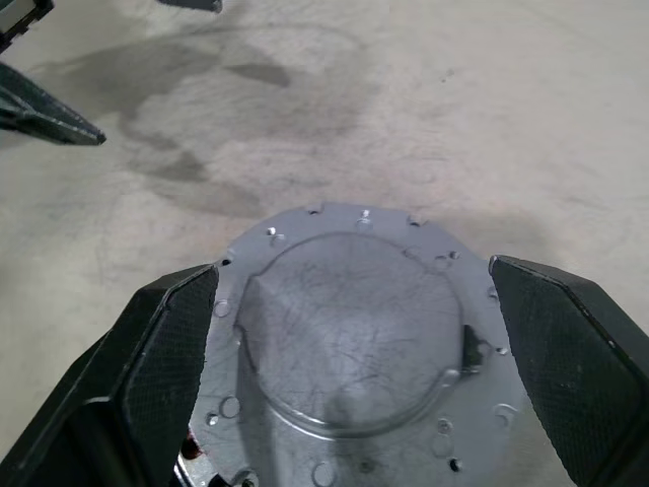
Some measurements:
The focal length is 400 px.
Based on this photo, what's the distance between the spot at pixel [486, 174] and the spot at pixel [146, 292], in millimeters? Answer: 164 millimeters
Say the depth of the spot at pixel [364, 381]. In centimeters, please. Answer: 9.5 centimeters
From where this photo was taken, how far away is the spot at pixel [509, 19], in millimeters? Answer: 265 millimeters
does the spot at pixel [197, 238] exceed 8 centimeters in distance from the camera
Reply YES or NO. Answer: YES
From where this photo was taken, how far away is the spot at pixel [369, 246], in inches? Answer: 4.8 inches
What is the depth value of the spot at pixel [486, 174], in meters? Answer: 0.188 meters
